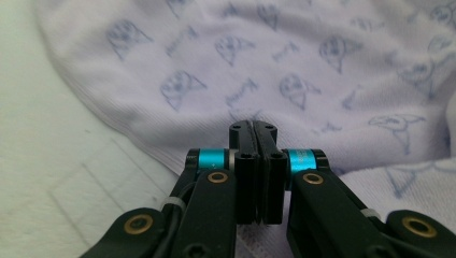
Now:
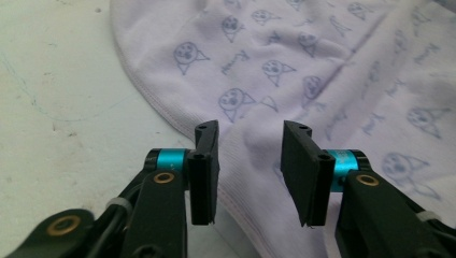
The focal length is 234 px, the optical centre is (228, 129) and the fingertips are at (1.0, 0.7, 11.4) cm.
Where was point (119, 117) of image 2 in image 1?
[41, 117]
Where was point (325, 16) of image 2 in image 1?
out of view
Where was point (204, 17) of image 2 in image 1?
out of view
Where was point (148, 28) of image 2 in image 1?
[79, 8]
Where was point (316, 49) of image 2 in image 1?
[279, 21]
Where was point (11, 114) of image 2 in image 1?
out of view
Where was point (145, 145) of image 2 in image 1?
[72, 147]
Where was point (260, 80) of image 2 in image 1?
[212, 60]
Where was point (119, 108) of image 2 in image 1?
[41, 105]
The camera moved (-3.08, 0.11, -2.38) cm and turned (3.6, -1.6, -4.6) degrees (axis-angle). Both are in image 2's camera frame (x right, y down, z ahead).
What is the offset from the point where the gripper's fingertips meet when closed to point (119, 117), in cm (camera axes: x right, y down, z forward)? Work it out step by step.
Match in image 1: (41, 117)
Lens distortion: small
With the camera's turn undone = (41, 117) rotated by (-3.6, 1.6, 4.6) degrees = (53, 117)
Disparity in x = 53 − 119 = -66 px
Pixels from centre = 53 − 228 = -175 px
Depth = (focal length × move right − pixels from centre × move ahead) ÷ disparity = (234 × (-3.08) − (-175) × (-2.38)) ÷ (-66) = (-720.72 − 416.5) ÷ (-66) = -1137.22 ÷ (-66) = 17.2 cm
Right of the camera = (x − centre x) × depth ÷ focal length = (119 − 228) × 17.2 ÷ 234 = -8.0 cm
Down from the camera = (y − centre y) × depth ÷ focal length = (117 − 129) × 17.2 ÷ 234 = -0.9 cm
Offset = (right, down, depth) − fingertips = (-8.0, -0.9, 17.2) − (1.0, 0.7, 11.4) = (-9.0, -1.6, 5.8) cm
Would the fingertips close on that exact spot? no
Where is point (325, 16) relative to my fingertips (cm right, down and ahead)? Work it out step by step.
Match in image 1: out of view, so can't triangulate
Depth by eye ≈ 25.0 cm
Right of the camera = (x − centre x) × depth ÷ focal length = (325 − 228) × 25.0 ÷ 234 = 10.4 cm
Down from the camera = (y − centre y) × depth ÷ focal length = (16 − 129) × 25.0 ÷ 234 = -12.1 cm
Offset = (right, down, depth) − fingertips = (10.4, -12.1, 25.0) − (1.0, 0.7, 11.4) = (9.4, -12.8, 13.6) cm
Would the fingertips close on that exact spot? no
